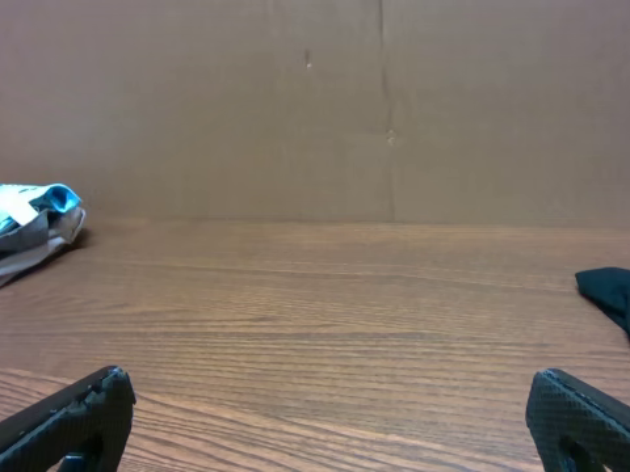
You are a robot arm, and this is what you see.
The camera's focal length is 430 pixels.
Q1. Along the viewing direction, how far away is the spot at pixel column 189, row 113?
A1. It's 0.650 m away.

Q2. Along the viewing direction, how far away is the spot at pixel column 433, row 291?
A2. It's 0.461 m away.

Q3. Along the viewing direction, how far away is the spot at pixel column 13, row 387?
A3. It's 0.400 m away.

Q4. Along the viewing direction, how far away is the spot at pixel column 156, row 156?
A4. It's 0.706 m away.

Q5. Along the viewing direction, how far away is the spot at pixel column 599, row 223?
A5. It's 0.546 m away.

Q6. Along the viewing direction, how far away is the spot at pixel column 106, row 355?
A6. It's 0.426 m away.

